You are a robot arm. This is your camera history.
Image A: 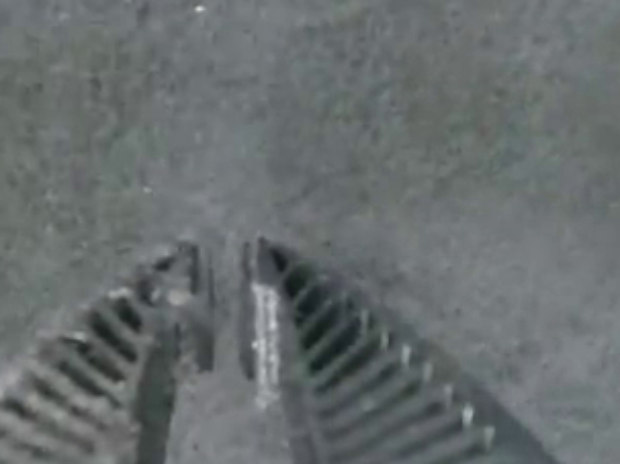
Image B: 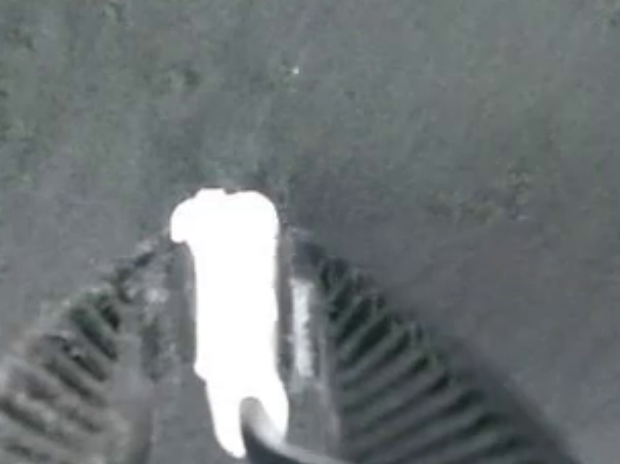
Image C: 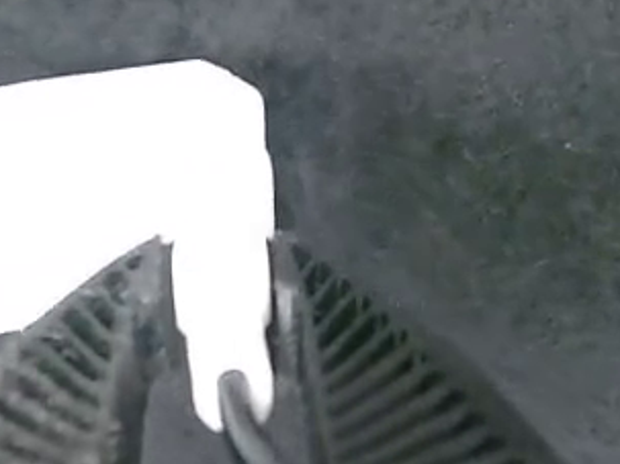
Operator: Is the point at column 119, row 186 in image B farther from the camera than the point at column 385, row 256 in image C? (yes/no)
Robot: No.
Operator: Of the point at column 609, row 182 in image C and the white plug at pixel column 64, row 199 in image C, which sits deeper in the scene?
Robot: The point at column 609, row 182 in image C.
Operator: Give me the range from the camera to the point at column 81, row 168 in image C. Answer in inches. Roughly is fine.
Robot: 5 inches.
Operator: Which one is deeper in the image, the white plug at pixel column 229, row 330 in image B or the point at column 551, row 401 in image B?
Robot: The point at column 551, row 401 in image B.
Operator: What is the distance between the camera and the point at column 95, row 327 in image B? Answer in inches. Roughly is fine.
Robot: 4 inches.
